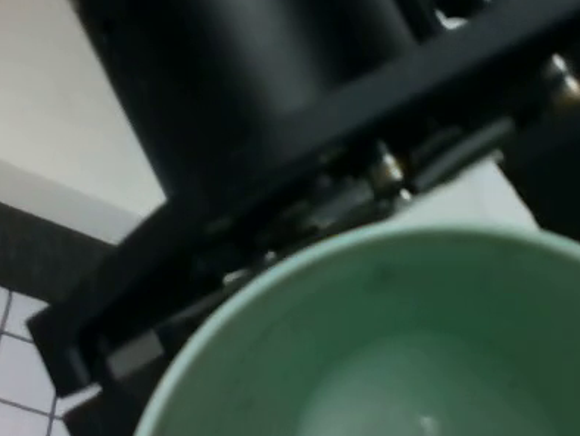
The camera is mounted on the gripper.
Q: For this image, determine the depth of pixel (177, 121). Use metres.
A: about 0.159 m
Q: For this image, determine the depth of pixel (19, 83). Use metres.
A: about 0.582 m
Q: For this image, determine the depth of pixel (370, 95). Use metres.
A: about 0.129 m
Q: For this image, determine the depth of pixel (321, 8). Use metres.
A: about 0.160 m
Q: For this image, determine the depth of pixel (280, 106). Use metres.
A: about 0.152 m
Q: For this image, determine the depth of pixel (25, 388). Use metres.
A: about 0.511 m
